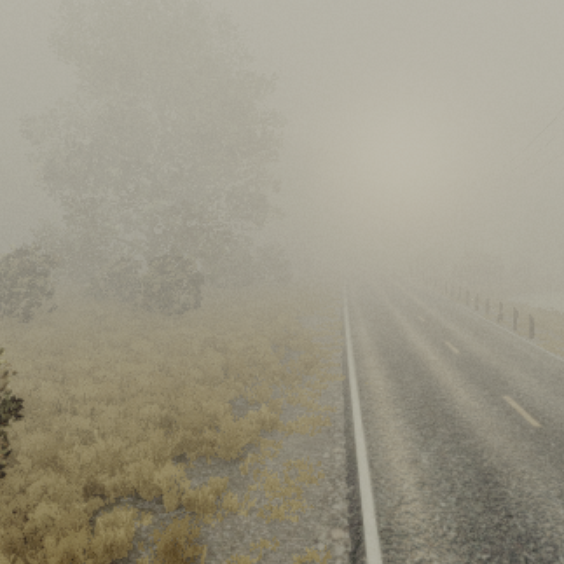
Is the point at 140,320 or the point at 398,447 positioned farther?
the point at 140,320

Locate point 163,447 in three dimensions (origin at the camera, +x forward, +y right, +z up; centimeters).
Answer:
(968, -189, -269)

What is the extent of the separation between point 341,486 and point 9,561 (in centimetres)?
449

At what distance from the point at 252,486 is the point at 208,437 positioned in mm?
1873

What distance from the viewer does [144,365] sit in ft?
50.2

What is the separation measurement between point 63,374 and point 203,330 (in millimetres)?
5912

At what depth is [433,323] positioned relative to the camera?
989 inches

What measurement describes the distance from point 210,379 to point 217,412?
2585 millimetres

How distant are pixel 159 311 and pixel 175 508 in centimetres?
1927

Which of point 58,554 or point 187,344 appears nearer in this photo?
point 58,554

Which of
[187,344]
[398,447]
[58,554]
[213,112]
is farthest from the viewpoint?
[213,112]

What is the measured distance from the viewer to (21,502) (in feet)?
26.1

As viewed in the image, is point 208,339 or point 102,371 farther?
point 208,339

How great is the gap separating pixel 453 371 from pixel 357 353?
3.64m

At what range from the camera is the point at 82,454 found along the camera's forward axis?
31.0 ft

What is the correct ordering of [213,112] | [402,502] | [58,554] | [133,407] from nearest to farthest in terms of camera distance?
[58,554] → [402,502] → [133,407] → [213,112]

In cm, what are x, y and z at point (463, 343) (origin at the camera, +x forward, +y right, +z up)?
(2041, 682, -224)

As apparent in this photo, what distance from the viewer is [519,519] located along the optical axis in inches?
292

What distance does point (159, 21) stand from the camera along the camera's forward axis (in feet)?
106

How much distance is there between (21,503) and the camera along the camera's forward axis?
313 inches
